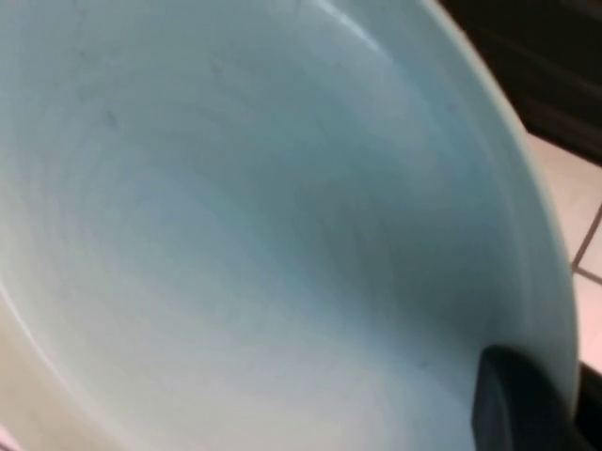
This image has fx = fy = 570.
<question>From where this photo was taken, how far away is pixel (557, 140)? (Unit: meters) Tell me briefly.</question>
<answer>Looking through the camera, pixel (557, 140) is about 0.240 m away.</answer>
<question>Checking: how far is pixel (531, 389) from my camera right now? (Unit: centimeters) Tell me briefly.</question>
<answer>Pixel (531, 389) is at a depth of 9.4 cm.</answer>
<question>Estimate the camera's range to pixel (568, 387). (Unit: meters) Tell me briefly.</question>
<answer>The estimated depth of pixel (568, 387) from the camera is 0.097 m.</answer>
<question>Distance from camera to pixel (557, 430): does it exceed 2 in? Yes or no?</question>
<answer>yes</answer>
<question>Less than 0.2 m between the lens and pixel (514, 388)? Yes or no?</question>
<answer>yes</answer>
